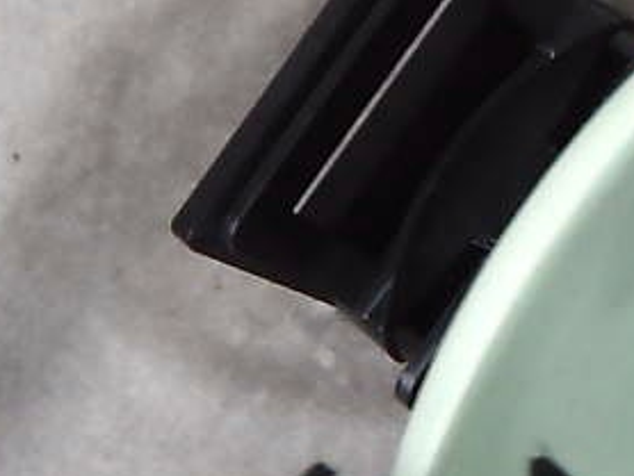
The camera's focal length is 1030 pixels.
> Not the pixel distance, the real one: how far is the point located at (361,140) from the point at (119,427)?
15 cm
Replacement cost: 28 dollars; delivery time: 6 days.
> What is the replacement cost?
28 dollars.
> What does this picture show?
A black object with a thin light line on it sits on a mottled grey surface, next to part of a pale green object with a curved edge.
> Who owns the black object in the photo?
Can't tell from the photo.
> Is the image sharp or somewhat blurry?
Somewhat blurry.
> Which is farther from the spot the photo was taken from, the point at (199,445) or the point located at (361,140)?
The point at (199,445)
> From where this photo was taken, how far away is the point at (286,210)?
26 cm
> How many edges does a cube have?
12 edges.
